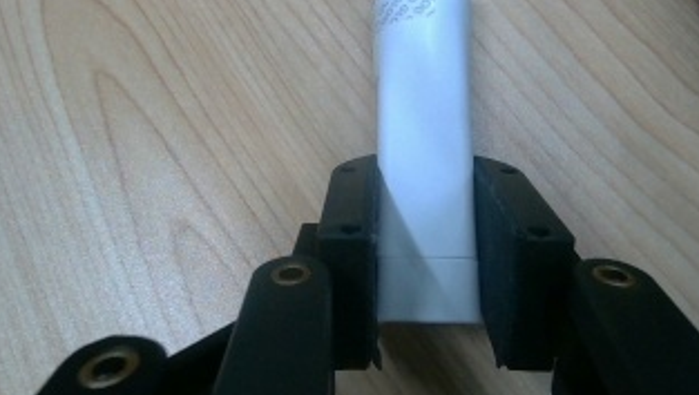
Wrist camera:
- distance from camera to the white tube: 9.3cm.
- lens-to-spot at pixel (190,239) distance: 11.4cm.
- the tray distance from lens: Not in the image.
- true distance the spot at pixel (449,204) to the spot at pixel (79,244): 8.5cm.
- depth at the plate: Not in this picture.
